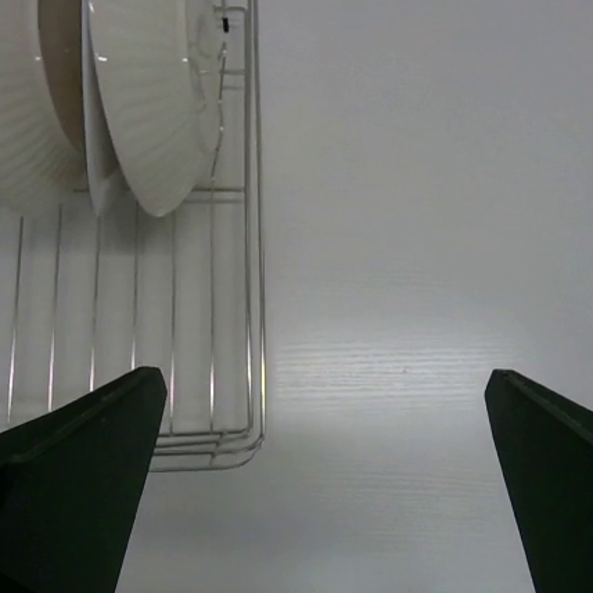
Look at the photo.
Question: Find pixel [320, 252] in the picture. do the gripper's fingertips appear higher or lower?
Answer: lower

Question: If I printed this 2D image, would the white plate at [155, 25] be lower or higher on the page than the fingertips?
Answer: higher

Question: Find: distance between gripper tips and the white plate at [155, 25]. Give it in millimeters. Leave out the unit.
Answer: 241

